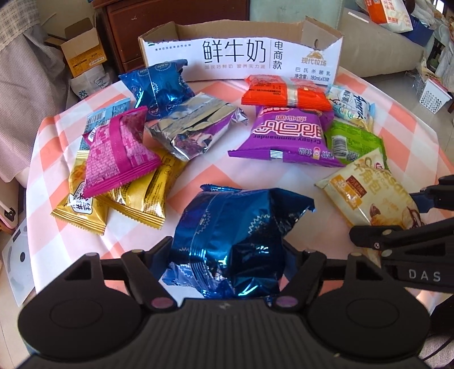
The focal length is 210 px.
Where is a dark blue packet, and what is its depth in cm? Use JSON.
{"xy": [227, 251], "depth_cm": 10.1}
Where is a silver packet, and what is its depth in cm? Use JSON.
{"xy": [199, 121], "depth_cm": 18.4}
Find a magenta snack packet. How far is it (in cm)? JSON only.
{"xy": [119, 158], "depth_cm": 14.6}
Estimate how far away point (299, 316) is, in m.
0.052
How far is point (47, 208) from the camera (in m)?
0.178
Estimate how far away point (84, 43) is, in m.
0.410
